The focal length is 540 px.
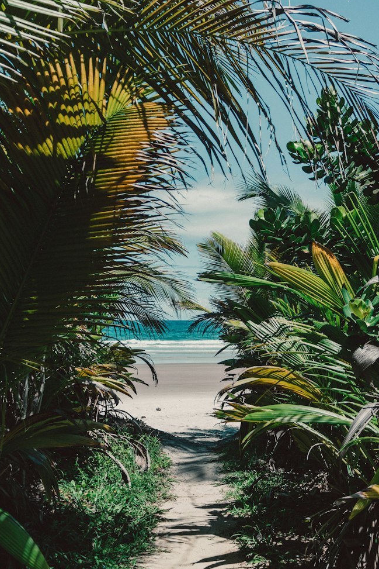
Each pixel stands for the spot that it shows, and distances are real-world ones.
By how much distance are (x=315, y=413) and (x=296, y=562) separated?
4.70ft

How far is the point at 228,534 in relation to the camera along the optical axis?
3.34 metres

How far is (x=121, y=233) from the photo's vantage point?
2.02m

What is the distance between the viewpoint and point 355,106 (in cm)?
203

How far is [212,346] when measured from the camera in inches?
1442

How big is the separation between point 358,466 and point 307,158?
151 centimetres

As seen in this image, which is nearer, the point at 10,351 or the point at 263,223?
the point at 10,351

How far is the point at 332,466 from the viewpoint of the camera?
2.67m

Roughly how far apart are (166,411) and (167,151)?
8.32m

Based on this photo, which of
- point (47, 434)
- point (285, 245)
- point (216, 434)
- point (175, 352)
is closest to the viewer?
point (47, 434)

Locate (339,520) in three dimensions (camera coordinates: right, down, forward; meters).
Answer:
(0.72, 1.12, 2.48)

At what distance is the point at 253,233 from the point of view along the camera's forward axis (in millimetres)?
7069

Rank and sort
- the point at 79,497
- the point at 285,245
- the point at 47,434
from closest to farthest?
the point at 47,434 < the point at 285,245 < the point at 79,497

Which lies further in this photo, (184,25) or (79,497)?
(79,497)

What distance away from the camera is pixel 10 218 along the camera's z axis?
1.84 metres

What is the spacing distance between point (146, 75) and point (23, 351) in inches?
41.2

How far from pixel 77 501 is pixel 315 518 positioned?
1649mm

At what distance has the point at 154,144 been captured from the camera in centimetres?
215

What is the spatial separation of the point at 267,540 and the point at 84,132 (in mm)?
2460

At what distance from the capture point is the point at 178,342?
36.6 metres

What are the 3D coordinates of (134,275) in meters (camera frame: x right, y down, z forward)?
(-0.22, -0.03, 2.14)

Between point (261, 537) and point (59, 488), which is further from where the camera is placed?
point (59, 488)

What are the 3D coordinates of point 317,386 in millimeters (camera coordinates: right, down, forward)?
(568, 454, 2360)
